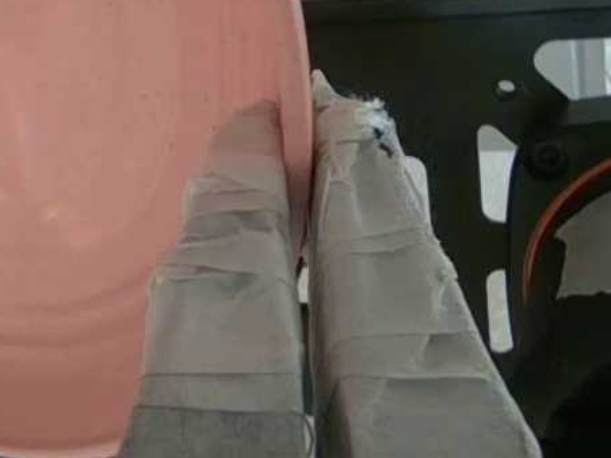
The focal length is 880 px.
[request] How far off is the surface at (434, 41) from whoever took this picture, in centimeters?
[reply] That's 24.6 cm.
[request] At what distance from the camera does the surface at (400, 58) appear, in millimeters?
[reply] Roughly 250 mm.
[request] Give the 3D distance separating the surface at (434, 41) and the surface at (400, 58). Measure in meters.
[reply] roughly 0.011 m
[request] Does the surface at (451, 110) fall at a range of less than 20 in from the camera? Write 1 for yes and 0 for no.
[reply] 1
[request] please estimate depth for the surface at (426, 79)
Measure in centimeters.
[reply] I'd say 25.1 cm.
